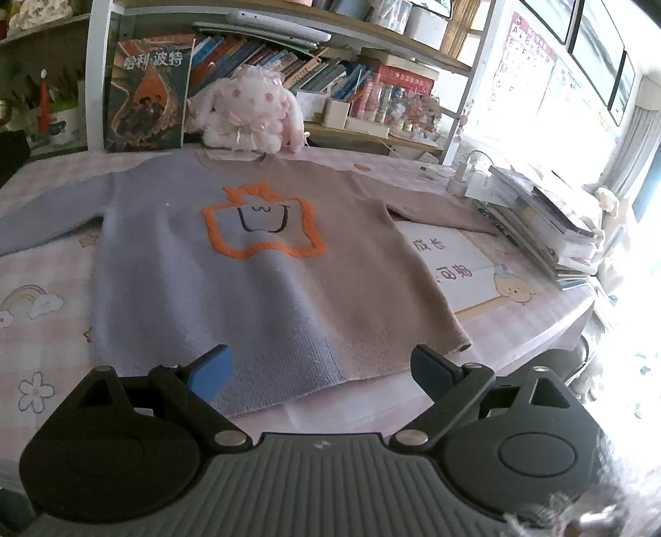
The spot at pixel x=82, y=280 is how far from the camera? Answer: I'd estimate 239 millimetres.
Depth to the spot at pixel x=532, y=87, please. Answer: About 1057 millimetres from the camera.
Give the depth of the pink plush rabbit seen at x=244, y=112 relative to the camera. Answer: Looks like 500 millimetres.
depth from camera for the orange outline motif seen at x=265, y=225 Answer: 355 millimetres.
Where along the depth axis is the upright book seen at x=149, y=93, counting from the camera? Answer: Roughly 431 millimetres.
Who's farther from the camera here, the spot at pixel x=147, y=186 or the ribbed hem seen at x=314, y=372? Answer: The spot at pixel x=147, y=186 is deeper.
